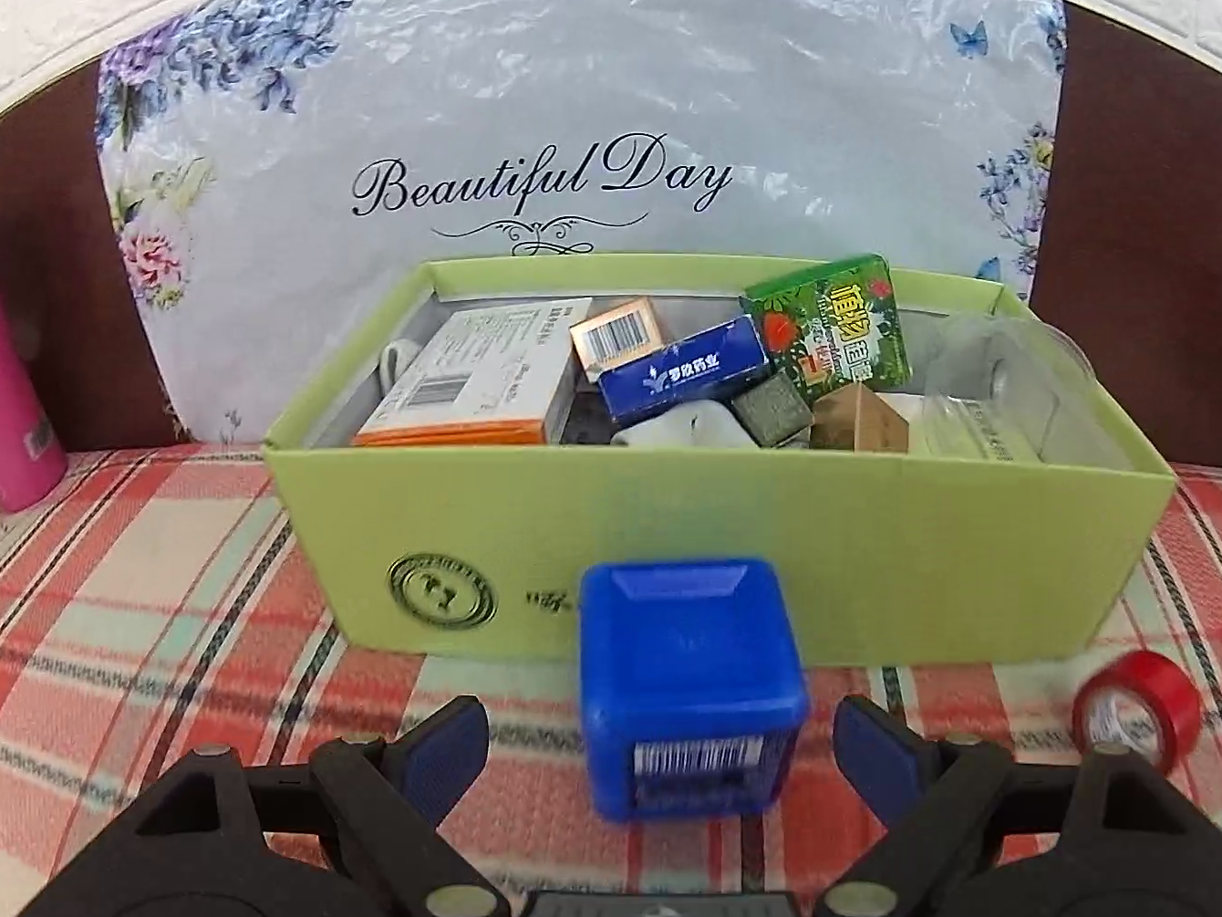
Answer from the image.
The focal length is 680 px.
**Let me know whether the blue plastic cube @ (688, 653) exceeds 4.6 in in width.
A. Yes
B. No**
B

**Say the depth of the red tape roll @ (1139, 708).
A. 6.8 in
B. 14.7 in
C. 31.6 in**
A

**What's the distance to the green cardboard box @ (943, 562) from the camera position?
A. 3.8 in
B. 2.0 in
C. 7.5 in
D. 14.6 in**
C

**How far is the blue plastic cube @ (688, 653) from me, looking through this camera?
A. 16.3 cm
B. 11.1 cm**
A

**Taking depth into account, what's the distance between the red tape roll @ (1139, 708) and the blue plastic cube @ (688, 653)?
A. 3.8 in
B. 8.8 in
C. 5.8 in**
C

